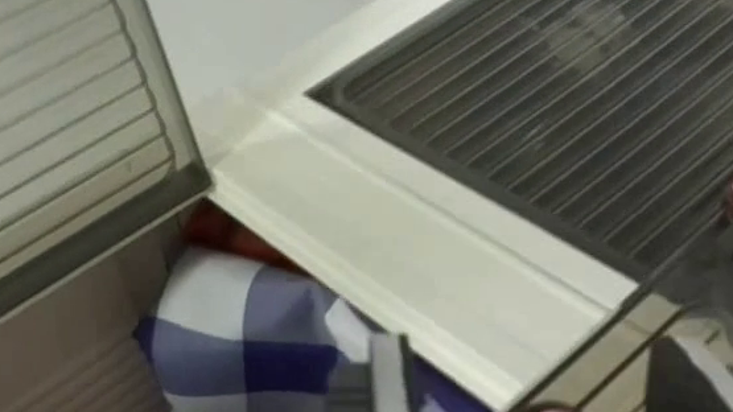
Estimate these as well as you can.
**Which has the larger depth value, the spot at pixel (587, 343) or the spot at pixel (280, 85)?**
the spot at pixel (280, 85)

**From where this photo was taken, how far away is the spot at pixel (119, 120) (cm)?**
39.8 centimeters

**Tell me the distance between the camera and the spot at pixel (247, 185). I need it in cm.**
40.0 centimeters

